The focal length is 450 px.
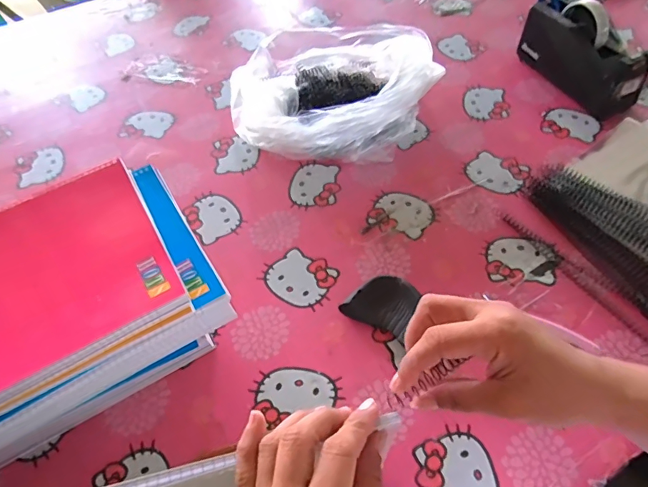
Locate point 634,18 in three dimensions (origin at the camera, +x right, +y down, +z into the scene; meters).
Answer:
(0.606, -0.439, 0.867)

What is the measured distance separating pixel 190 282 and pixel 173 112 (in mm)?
431

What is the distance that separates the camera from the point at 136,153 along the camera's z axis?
70.1 centimetres

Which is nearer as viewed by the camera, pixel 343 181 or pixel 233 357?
pixel 233 357

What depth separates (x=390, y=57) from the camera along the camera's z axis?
2.225ft

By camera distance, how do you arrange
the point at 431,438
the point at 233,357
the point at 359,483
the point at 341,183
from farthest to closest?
the point at 341,183 > the point at 233,357 > the point at 431,438 > the point at 359,483

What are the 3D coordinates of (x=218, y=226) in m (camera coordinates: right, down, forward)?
(-0.144, -0.024, 0.612)

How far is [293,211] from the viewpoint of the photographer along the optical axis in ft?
2.04

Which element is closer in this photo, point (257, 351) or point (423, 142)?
point (257, 351)

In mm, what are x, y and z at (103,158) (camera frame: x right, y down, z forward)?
(-340, -132, 695)

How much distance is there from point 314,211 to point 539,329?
0.40 m

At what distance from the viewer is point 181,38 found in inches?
34.88

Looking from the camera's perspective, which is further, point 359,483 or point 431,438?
point 431,438

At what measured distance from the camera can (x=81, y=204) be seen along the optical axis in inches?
19.62

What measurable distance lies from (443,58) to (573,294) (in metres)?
0.48

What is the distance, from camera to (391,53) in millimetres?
676

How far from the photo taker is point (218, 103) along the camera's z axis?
759 mm

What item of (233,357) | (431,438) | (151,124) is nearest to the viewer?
(431,438)

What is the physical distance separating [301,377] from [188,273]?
0.548 ft

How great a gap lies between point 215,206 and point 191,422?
285 mm

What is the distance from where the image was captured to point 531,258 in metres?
0.56

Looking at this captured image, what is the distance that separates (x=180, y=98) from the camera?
2.530 ft

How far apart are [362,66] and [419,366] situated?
2.019ft
